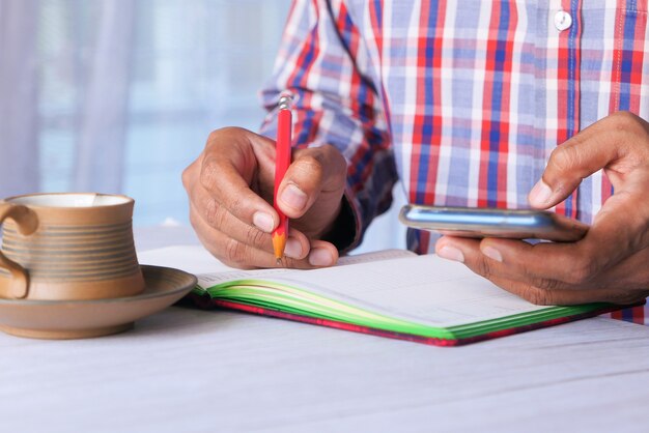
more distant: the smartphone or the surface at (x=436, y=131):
surface at (x=436, y=131)
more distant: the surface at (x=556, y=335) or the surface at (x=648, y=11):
surface at (x=648, y=11)
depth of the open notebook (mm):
921
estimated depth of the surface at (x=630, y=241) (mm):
938
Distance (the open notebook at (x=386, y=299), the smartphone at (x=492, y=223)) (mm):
106
